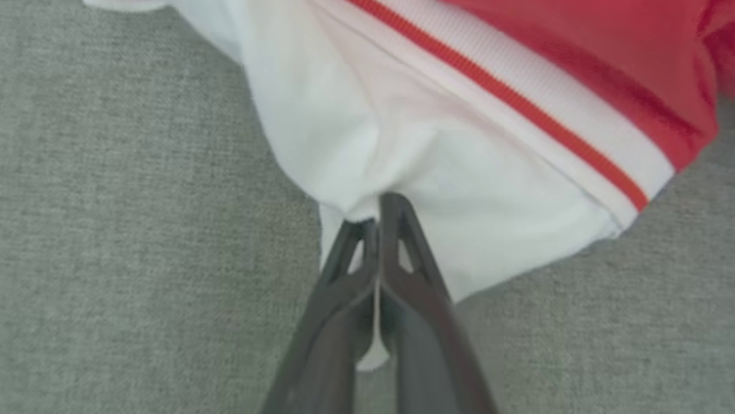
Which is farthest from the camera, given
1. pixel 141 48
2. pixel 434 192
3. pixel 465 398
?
pixel 141 48

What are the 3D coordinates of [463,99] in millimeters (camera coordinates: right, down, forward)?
(19, -22, 100)

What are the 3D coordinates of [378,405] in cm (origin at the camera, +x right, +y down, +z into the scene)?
(0.2, 4.4, 11.5)

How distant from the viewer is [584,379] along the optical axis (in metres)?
0.118

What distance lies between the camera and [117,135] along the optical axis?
117 mm

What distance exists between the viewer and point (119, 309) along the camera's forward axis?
0.372ft

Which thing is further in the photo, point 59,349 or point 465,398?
point 59,349

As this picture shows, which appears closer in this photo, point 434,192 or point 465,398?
point 465,398

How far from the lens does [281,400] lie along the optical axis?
0.064 meters

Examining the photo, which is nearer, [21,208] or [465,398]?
[465,398]

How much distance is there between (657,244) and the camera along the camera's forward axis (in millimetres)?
120

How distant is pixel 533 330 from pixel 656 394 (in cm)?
3.2

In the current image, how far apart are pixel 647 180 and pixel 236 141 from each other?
91mm

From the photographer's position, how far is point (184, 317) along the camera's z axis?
0.375 feet

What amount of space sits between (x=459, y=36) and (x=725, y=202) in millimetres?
81

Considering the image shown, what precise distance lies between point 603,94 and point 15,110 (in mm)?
133

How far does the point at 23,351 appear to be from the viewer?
112 millimetres

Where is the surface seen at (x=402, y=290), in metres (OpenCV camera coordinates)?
(0.005, 0.012, 0.076)

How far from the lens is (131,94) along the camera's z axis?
11.8 cm

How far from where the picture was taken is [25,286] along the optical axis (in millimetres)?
113

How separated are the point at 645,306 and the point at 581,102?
53mm

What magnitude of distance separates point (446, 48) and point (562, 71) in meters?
0.024

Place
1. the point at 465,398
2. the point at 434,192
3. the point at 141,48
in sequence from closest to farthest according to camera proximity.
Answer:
the point at 465,398
the point at 434,192
the point at 141,48
